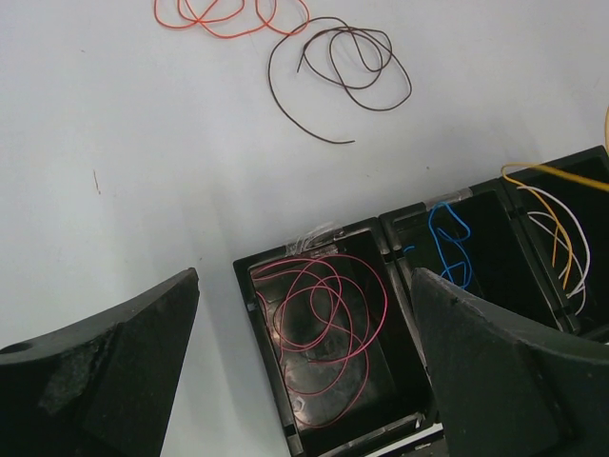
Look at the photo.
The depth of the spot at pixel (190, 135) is 14.8 in.
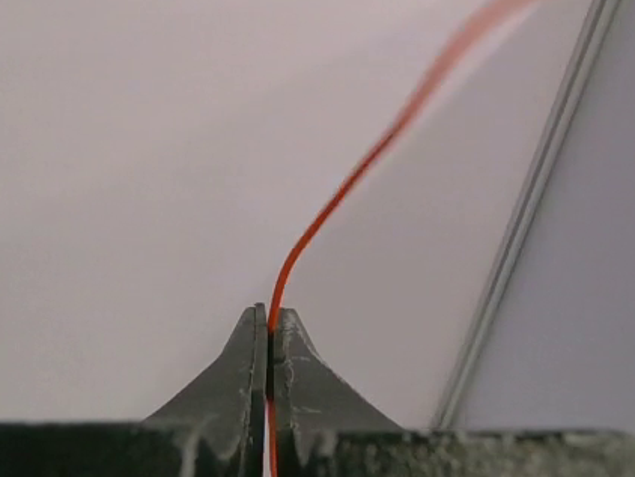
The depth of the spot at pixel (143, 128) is 23.4 in.
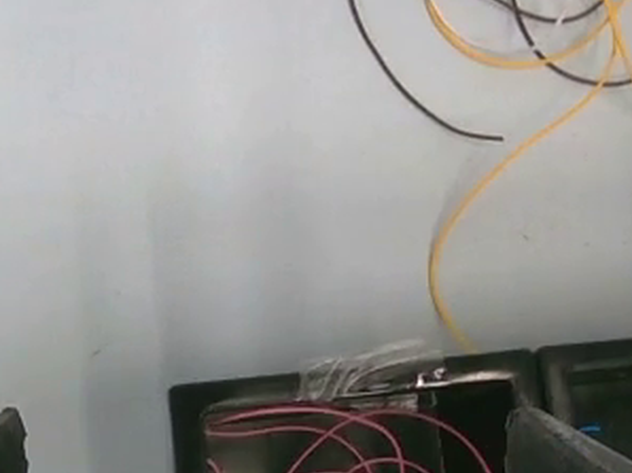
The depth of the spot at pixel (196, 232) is 13.6 in.
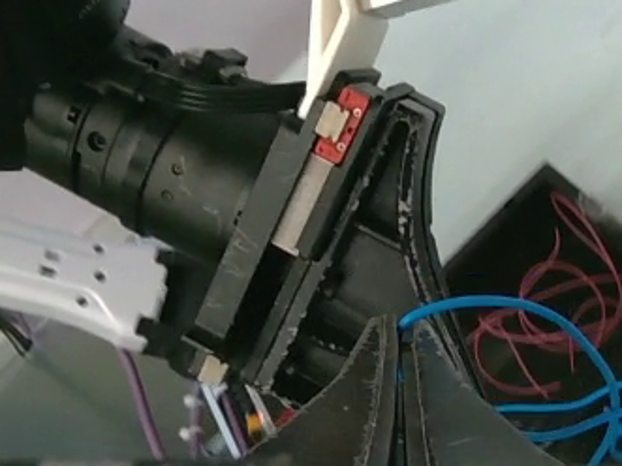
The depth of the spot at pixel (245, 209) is 8.1 in.
